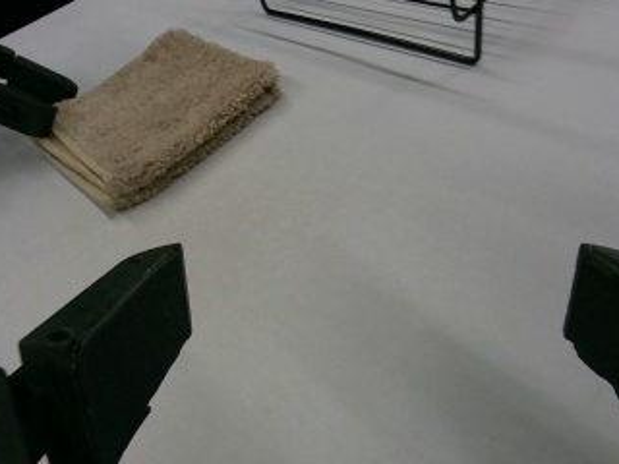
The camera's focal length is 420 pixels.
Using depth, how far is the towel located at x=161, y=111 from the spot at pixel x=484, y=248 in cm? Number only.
20.7
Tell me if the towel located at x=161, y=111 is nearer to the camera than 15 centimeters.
No.
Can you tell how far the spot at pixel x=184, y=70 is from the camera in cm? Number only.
29.2
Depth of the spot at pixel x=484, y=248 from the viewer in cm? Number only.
16.5
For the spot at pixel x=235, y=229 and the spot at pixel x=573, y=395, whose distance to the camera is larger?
spot at pixel x=235, y=229
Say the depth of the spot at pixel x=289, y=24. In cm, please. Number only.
33.0
